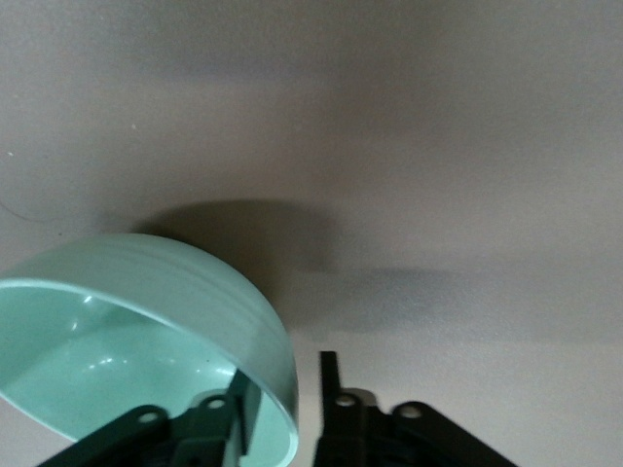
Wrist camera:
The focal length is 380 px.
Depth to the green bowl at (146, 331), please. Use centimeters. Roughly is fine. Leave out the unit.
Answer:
19
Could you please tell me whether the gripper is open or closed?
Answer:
The gripper is open.
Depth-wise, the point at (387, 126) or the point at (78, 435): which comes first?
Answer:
point at (387, 126)
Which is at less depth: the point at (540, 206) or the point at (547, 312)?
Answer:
point at (540, 206)
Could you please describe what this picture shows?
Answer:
A glossy mint-green bowl is tilted on a plain grey surface, with one of the black gripper's fingers inside its rim and the other outside.
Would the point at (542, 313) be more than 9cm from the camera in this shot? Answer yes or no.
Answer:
yes
